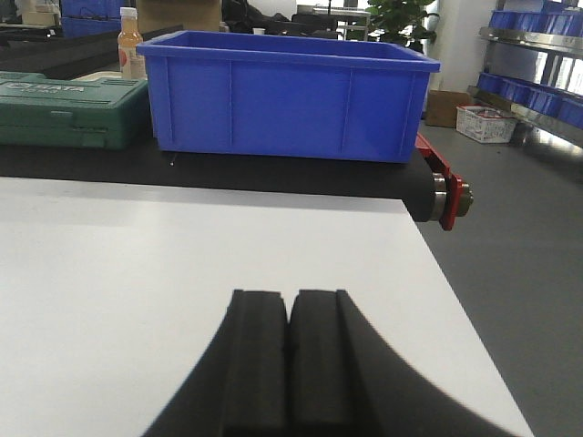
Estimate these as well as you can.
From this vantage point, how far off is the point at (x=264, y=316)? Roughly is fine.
Approx. 10 cm.
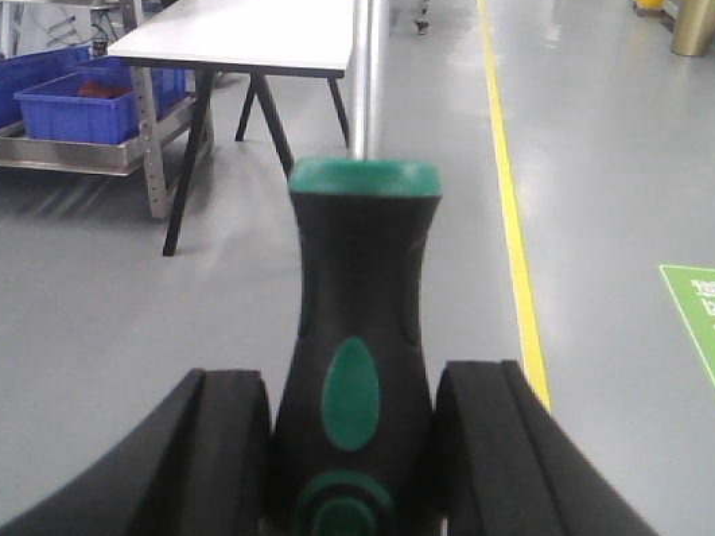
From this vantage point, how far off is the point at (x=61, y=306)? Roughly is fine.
Approx. 196 cm.
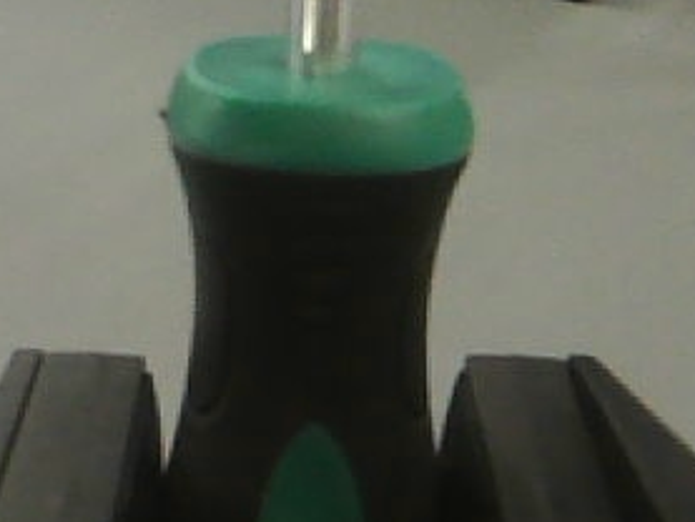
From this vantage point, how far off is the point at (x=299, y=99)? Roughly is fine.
Approx. 9 cm.
